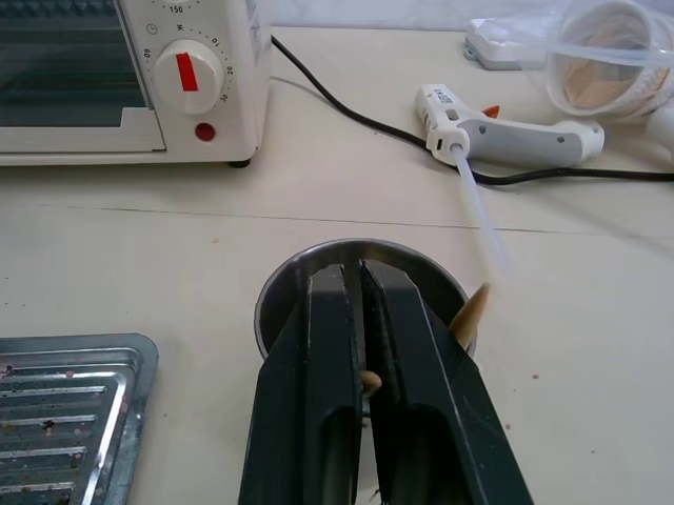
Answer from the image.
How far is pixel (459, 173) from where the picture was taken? That's 29.8 centimeters.
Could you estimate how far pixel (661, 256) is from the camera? 24.9 centimeters or so.
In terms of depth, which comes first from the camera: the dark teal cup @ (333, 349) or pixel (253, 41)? No dark teal cup in view, so I can't say.
